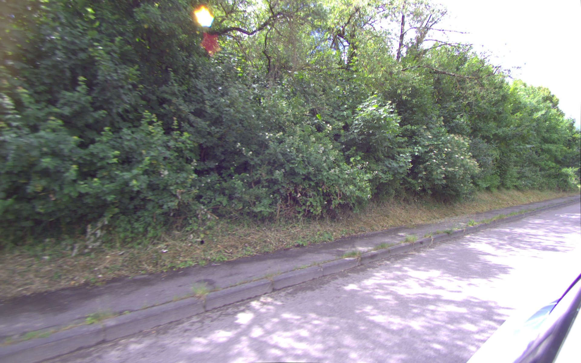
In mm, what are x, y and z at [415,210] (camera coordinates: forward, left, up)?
(10850, -4646, -1132)

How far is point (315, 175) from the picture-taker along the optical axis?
720 cm

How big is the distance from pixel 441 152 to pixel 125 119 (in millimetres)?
10518

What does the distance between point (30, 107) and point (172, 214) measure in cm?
265

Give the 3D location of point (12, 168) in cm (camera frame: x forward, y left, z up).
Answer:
(376, 343, 11)

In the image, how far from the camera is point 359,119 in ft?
28.0

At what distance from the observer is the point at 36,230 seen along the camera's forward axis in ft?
14.3

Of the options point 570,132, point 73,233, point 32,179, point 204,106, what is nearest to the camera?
point 32,179

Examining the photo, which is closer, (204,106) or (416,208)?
(204,106)

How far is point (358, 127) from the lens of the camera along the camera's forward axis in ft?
27.2

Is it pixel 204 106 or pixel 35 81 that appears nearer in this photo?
pixel 35 81

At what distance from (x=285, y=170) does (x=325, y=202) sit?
136 centimetres

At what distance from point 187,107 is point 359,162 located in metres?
4.81

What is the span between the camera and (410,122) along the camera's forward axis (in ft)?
35.4

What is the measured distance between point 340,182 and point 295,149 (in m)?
1.39

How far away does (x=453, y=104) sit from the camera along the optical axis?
535 inches

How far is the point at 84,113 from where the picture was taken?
4129 mm

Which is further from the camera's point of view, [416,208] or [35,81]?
[416,208]

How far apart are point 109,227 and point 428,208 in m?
10.5

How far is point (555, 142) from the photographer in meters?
24.9

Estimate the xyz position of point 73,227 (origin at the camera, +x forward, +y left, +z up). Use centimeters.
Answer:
(462, 328, -73)

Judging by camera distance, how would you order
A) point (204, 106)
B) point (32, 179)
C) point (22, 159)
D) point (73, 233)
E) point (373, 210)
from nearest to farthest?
point (22, 159) < point (32, 179) < point (73, 233) < point (204, 106) < point (373, 210)

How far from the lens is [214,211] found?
636 centimetres
